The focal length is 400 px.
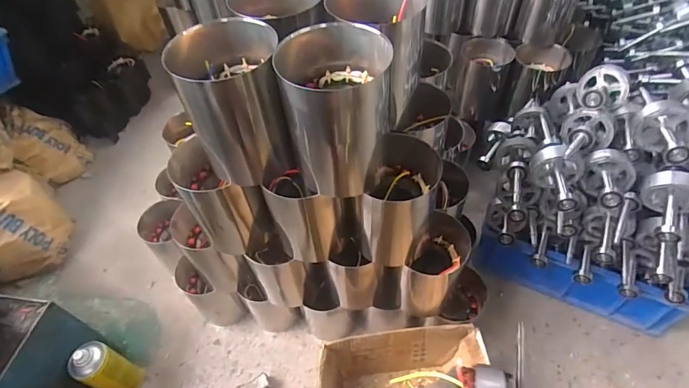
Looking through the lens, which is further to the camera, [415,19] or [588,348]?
[588,348]

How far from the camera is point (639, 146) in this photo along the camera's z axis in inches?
25.89

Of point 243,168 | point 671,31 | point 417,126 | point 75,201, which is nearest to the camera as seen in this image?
point 243,168

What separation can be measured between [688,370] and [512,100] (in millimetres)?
669

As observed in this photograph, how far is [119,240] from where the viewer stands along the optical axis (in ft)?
3.44

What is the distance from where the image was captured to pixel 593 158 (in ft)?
2.19

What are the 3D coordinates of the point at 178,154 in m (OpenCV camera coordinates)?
(-0.235, -0.056, 0.571)

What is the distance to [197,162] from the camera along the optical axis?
607 millimetres

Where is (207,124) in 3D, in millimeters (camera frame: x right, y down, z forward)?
(-159, -81, 472)

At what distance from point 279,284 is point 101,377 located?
1.123 ft

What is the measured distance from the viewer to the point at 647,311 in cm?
79.5

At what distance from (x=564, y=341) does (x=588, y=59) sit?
659 mm

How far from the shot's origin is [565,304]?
2.894ft

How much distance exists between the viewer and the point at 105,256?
102.0cm

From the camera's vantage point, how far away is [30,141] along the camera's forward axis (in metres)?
1.10

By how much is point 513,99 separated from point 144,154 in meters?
1.03

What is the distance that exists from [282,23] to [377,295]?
1.582 ft

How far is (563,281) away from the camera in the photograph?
2.797ft

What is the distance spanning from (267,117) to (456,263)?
393 millimetres

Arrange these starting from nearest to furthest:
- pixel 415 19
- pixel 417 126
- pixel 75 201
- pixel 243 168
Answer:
1. pixel 415 19
2. pixel 243 168
3. pixel 417 126
4. pixel 75 201

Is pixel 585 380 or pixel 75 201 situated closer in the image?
pixel 585 380

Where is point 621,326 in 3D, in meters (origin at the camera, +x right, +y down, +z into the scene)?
(0.577, 0.276, 0.843)

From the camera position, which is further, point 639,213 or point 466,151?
point 466,151
